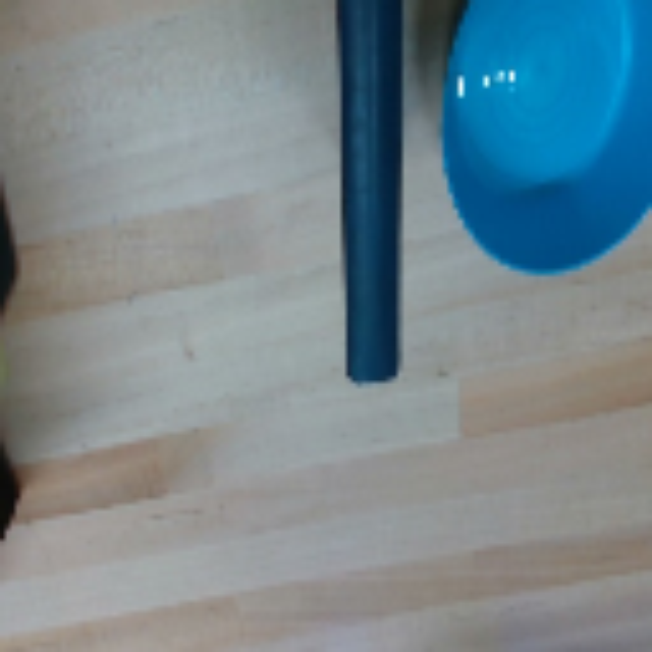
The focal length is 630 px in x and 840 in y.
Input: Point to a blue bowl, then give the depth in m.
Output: (x=547, y=140), 0.342 metres
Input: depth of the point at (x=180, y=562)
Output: About 0.435 metres from the camera.
